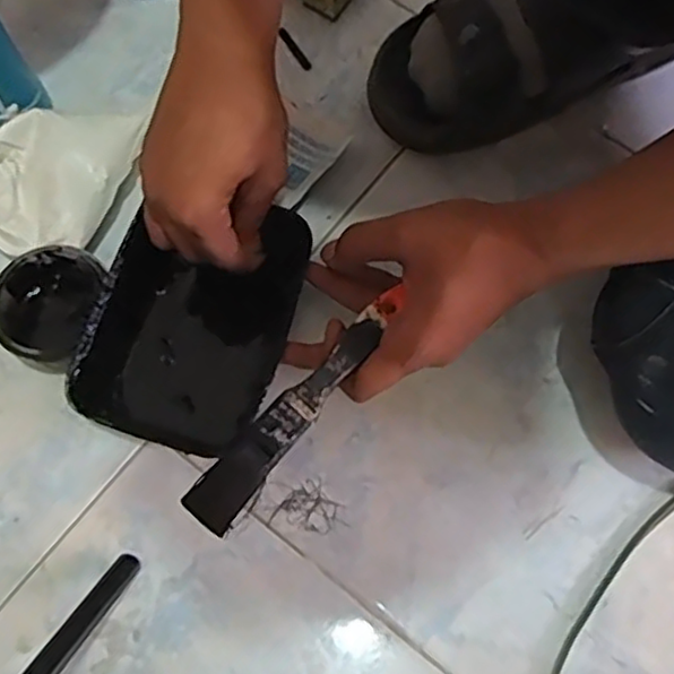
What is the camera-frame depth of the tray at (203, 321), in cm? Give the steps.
Edges: (279, 206), (182, 452)
Physical span across the line of sight ≈ 17.8 cm
Apparent span = sqrt((279 - 182)^2 + (452 - 206)^2) = 264 px
Focal length ≈ 740 px
Distance = focal length * physical span / apparent span = 740 * 17.8 / 264 = 49.9 cm
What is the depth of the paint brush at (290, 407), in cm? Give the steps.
Edges: (405, 293), (197, 520)
Physical span across the line of sight ≈ 17.1 cm
Apparent span = sqrt((405 - 197)^2 + (520 - 293)^2) = 308 px
Distance = focal length * physical span / apparent span = 740 * 17.1 / 308 = 41.1 cm
